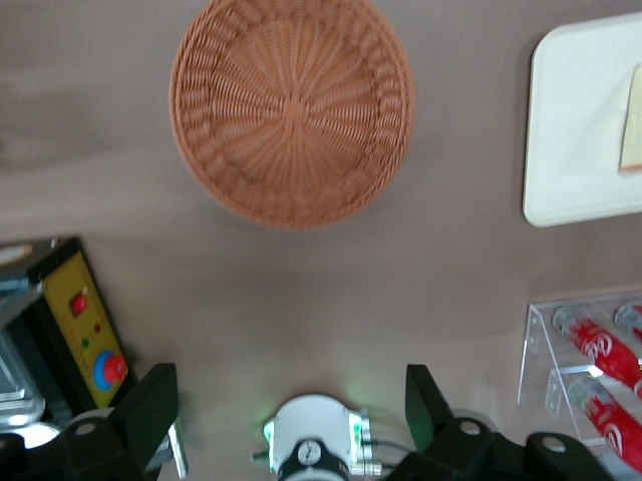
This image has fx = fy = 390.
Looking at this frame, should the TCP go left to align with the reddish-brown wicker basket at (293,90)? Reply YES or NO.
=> YES
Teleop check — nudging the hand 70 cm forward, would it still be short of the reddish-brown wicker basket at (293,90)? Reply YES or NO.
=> NO
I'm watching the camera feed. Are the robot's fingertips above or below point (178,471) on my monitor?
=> above
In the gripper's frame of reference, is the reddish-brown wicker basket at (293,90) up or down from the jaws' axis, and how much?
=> 19.2 cm up
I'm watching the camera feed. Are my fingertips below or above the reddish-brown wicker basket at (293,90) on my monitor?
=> below
